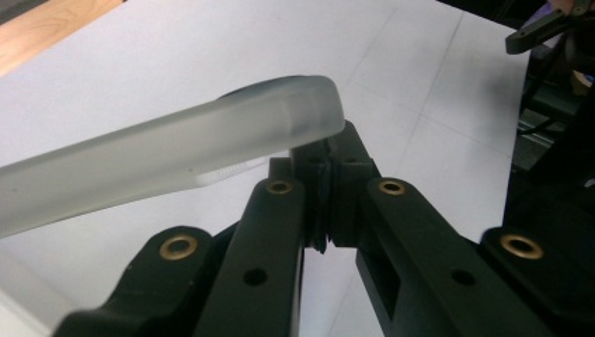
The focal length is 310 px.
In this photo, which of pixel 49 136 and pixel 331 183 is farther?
pixel 49 136

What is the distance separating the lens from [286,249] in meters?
0.061

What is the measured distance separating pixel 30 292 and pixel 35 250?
0.031 meters

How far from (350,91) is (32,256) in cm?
32.7

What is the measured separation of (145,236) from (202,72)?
0.623 ft

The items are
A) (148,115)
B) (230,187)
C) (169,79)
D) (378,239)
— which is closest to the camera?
(378,239)

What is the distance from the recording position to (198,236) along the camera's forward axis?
0.218 feet

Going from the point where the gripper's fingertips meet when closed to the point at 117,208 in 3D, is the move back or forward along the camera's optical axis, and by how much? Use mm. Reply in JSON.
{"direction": "forward", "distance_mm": 145}

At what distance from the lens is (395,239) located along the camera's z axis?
0.065 m

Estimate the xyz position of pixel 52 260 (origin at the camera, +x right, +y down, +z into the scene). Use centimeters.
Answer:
(-18.3, 6.9, 22.6)

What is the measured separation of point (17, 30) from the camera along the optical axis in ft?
1.205

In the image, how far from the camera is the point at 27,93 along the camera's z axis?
0.980 feet

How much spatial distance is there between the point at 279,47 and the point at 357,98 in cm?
11.8

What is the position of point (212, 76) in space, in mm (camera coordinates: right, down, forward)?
(-95, -103, 340)

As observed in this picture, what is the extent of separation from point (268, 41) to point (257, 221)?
1.166ft

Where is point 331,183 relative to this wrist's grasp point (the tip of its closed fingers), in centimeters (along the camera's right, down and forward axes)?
(0.5, 0.9, -1.7)

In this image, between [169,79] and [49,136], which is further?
[169,79]

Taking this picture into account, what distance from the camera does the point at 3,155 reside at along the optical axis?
26.3 cm

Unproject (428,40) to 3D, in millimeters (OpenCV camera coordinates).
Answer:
(184, -181, 425)

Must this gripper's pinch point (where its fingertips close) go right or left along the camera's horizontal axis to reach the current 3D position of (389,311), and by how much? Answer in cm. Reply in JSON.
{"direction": "right", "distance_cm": 1.7}

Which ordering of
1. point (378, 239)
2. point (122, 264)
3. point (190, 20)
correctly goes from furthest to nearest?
point (190, 20)
point (122, 264)
point (378, 239)

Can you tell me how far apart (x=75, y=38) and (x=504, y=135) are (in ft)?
1.660

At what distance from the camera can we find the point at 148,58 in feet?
1.122

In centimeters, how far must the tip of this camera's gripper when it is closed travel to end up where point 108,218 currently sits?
21.7

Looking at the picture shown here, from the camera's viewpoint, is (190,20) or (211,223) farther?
(190,20)

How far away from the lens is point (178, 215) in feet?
0.840

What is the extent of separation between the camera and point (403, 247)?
6.1cm
